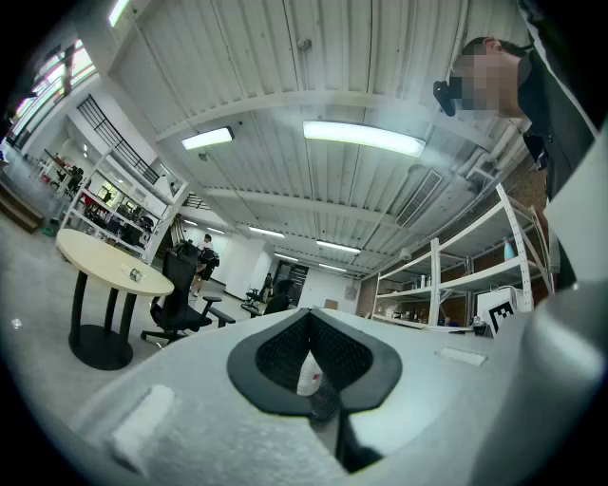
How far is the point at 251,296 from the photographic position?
14.160ft

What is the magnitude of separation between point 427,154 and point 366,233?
2.351 m

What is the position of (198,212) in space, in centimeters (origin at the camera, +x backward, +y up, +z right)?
(-497.7, 109.5, -436.7)

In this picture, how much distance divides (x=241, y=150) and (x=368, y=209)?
2.522m

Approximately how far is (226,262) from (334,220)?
4.460 metres

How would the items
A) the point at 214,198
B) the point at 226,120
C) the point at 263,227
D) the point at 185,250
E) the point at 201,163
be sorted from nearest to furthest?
the point at 185,250, the point at 226,120, the point at 201,163, the point at 214,198, the point at 263,227

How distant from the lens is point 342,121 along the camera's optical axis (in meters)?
1.082

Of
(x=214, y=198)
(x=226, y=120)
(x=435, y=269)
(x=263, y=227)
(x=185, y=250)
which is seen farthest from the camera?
(x=263, y=227)

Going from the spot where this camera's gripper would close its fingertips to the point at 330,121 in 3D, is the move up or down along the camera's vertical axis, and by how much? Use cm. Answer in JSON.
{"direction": "up", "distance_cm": 114.0}

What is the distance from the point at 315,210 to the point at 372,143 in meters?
1.761

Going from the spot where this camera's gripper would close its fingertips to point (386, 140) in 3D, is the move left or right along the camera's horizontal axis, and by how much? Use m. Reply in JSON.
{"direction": "right", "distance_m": 0.731}

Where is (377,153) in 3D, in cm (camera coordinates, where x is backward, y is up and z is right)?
(-155.8, 109.4, 91.0)

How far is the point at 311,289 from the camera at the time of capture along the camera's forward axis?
537.4cm

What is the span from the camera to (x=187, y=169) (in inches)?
112.90

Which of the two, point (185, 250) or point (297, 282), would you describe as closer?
point (185, 250)

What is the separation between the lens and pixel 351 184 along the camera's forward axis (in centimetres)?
219.2

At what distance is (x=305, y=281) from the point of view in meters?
5.486

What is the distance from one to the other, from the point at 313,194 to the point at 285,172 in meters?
0.680

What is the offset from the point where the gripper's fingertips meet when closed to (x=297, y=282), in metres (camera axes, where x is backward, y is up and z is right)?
(-5.399, -1.656, -0.329)

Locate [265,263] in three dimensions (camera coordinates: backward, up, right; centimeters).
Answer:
(-541.6, -94.6, -157.0)

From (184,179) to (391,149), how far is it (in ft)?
14.407

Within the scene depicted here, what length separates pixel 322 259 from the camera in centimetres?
539.9

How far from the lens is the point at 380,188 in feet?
6.754

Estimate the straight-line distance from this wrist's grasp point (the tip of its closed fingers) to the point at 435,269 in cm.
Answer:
191.1

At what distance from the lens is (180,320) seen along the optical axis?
0.865 m

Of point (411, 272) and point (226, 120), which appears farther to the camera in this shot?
point (411, 272)

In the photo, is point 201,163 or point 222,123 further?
point 201,163
